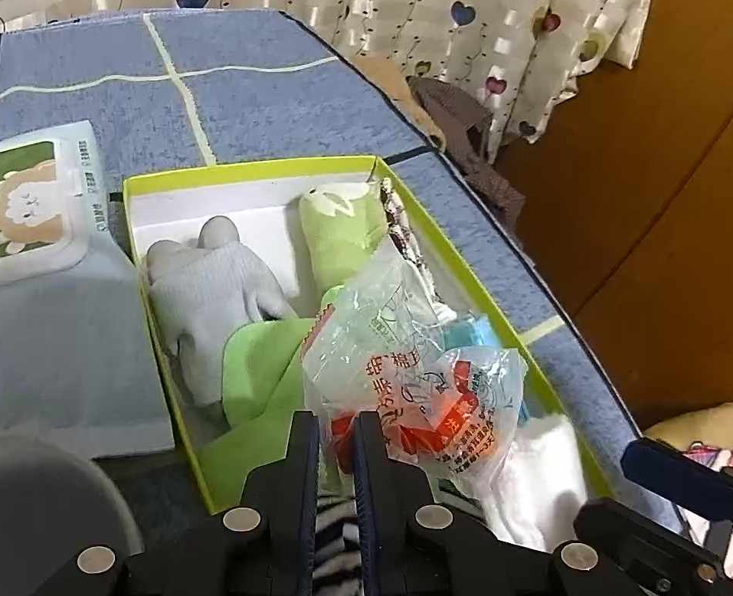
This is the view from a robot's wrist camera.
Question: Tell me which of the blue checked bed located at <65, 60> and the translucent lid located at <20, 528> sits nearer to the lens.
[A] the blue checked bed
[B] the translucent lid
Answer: B

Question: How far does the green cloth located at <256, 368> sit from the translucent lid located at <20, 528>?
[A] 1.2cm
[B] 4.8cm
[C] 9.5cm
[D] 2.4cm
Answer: C

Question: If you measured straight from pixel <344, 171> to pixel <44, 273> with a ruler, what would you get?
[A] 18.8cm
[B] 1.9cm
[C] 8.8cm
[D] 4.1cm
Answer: A

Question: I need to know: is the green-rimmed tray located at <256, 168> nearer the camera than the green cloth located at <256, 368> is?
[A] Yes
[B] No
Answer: B

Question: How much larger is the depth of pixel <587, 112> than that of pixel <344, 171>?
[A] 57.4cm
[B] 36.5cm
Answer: A

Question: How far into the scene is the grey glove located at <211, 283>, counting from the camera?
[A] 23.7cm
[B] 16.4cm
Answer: B

